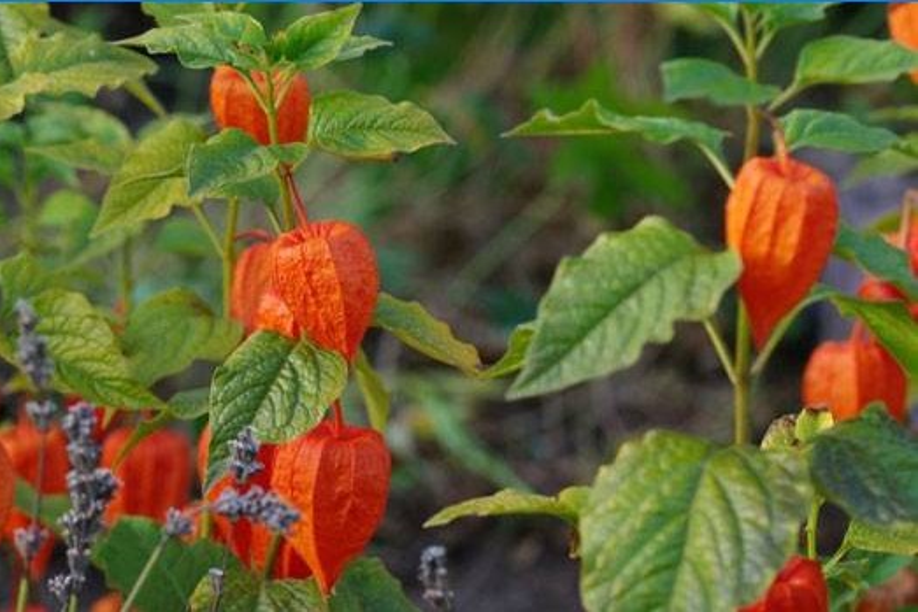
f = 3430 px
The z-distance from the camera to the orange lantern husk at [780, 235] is 928 millimeters.
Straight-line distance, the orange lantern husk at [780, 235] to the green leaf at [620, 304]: 52 millimeters.
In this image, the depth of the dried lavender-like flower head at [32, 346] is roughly 941 millimeters.
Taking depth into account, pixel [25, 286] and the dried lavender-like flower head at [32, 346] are 139 millimeters apart.
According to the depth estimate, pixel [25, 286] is 1078 millimeters from the camera.
